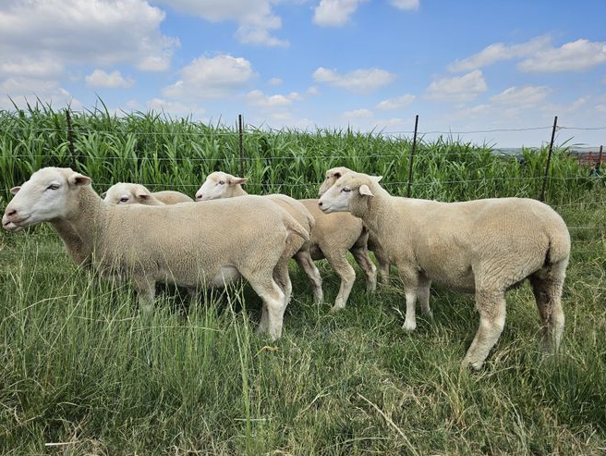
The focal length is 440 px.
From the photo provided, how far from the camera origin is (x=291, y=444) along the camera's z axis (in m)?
2.33

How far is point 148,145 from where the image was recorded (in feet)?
27.6

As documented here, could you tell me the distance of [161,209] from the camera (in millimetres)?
3991

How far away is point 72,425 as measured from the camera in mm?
2444

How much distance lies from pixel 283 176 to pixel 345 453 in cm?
691

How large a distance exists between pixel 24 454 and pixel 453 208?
3370 mm

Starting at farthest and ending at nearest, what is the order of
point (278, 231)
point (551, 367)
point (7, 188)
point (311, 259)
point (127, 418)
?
1. point (7, 188)
2. point (311, 259)
3. point (278, 231)
4. point (551, 367)
5. point (127, 418)

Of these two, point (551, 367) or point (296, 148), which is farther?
point (296, 148)

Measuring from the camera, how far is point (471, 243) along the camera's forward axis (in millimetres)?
3378

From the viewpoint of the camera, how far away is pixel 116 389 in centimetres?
265

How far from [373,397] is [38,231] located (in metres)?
6.08

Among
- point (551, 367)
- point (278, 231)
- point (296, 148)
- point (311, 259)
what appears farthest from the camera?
point (296, 148)

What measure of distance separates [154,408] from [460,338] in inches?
98.1

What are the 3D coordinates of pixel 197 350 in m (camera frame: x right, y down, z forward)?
(-0.69, 0.79, 2.85)

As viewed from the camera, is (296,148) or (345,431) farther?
(296,148)

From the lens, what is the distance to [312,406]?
2742 mm

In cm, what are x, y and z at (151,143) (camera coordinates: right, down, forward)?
(-292, -162, 849)

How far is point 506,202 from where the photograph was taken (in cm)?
338

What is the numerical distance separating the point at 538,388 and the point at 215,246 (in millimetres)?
2578

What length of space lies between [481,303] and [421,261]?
0.67 meters

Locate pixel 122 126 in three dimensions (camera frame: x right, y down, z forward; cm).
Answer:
(-363, -204, 882)

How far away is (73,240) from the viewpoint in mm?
3969
